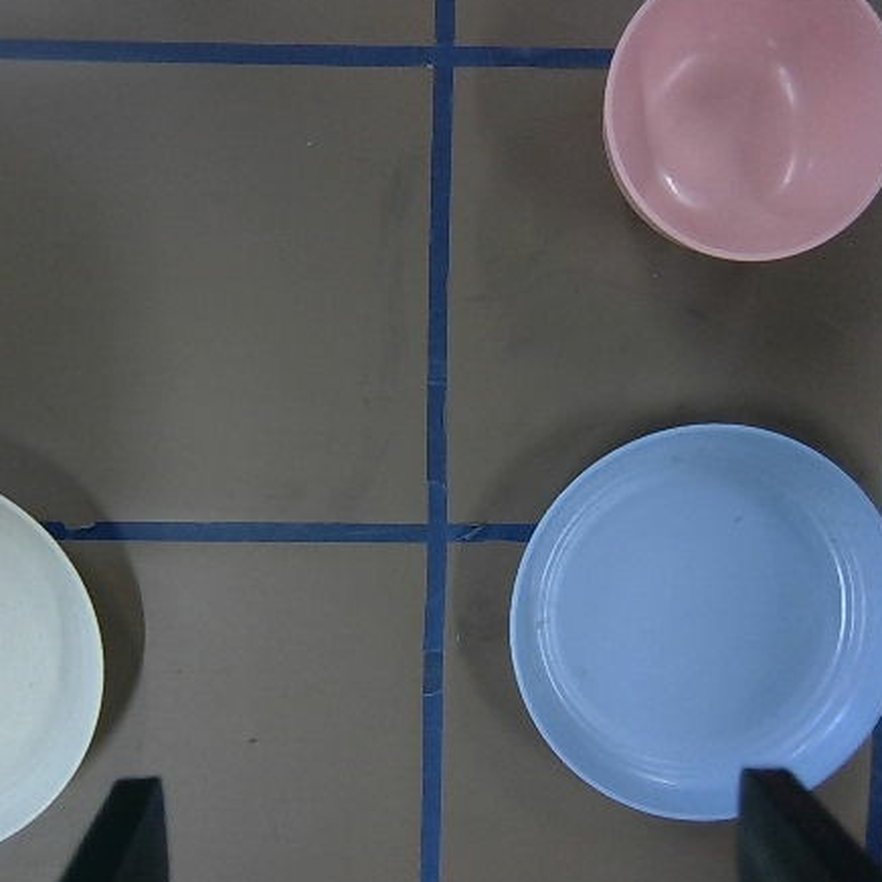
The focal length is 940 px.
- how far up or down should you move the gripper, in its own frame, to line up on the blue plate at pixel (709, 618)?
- 0.058 m down
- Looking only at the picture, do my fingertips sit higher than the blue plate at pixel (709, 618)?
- no
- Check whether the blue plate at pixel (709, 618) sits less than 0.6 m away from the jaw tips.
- yes
